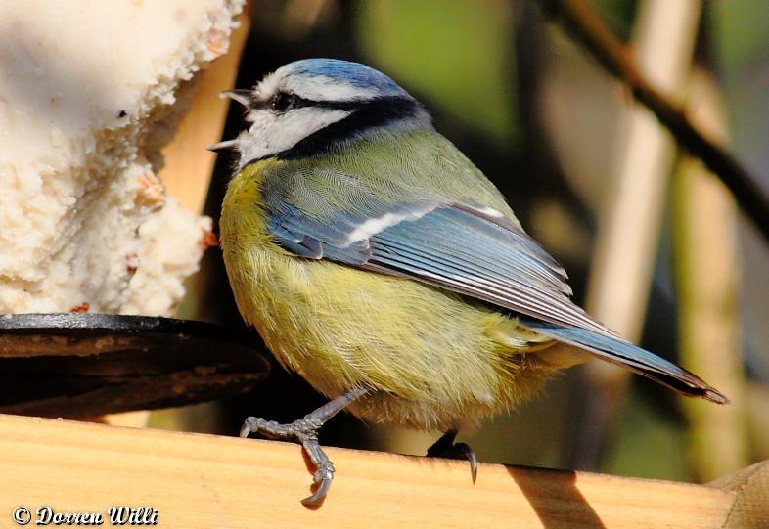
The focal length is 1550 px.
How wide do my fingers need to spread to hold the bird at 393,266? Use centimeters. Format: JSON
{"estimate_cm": 6.5}
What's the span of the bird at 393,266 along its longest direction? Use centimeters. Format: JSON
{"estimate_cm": 10.8}
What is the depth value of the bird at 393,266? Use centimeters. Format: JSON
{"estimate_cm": 28.2}
